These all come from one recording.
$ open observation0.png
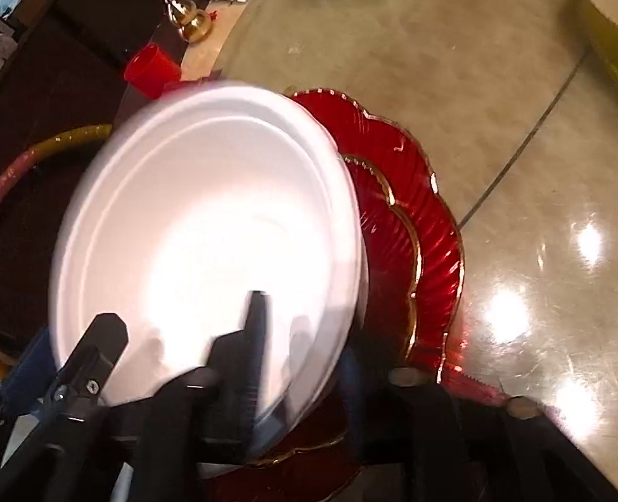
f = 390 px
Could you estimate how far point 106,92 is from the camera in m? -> That's 1.019 m.
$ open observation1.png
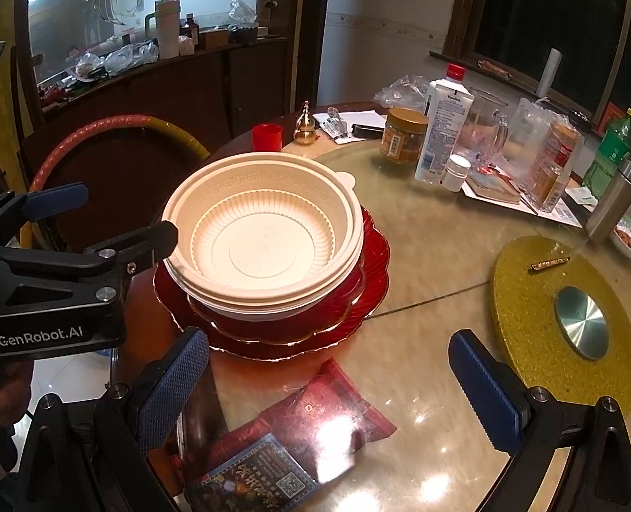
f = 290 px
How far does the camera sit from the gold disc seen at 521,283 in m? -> Looks like 0.309 m.
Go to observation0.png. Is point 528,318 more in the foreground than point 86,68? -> Yes.
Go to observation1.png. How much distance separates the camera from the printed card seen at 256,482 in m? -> Estimated at 0.158 m.
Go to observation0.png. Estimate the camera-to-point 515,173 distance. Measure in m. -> Maybe 0.202 m.
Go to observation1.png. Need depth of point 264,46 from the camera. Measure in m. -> Point 264,46 sits about 1.123 m away.
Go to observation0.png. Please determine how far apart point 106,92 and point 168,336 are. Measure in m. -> 1.144 m
